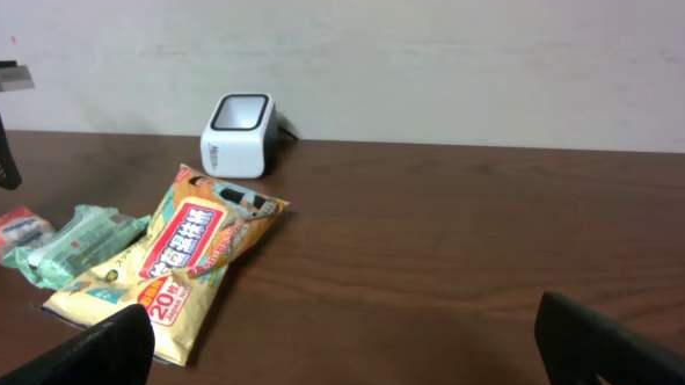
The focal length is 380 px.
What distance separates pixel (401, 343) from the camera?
0.282 m
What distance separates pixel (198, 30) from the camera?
0.567 m
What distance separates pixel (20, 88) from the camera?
0.375 m
